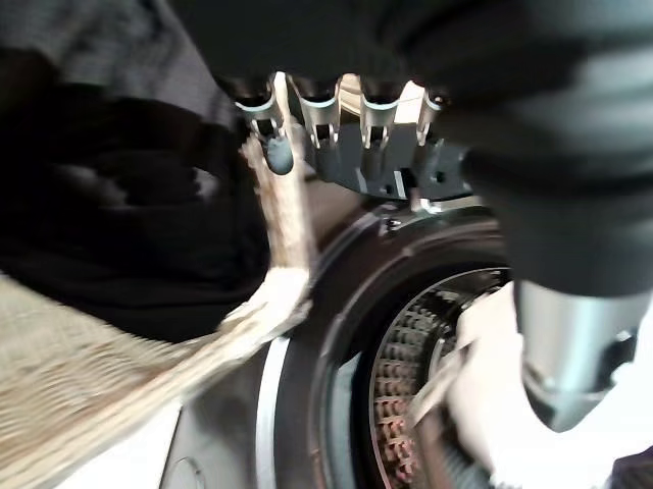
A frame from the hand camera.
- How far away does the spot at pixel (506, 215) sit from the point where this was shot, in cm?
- 7.1 centimetres
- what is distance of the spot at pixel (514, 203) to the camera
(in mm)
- 67 millimetres
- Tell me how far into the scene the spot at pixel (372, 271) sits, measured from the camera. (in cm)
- 40.4 centimetres
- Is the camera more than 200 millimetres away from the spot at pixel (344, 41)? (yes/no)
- no
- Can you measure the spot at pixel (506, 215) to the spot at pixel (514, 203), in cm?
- 0.5 centimetres
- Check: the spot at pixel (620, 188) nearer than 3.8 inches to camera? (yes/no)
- yes
